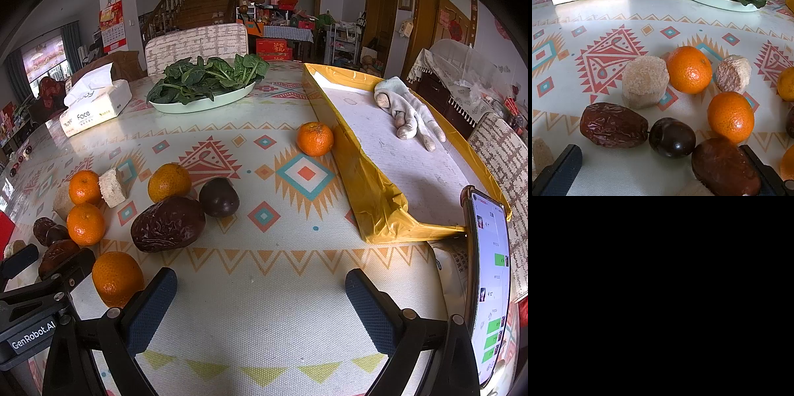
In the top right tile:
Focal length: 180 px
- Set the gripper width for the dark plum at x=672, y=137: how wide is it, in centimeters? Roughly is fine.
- about 3cm
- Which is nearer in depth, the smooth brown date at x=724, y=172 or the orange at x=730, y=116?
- the smooth brown date
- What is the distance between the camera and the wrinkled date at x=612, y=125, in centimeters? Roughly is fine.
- about 10cm
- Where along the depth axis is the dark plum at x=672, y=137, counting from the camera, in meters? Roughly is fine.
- about 0.09m
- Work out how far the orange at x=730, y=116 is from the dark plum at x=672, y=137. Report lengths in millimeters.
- about 36mm
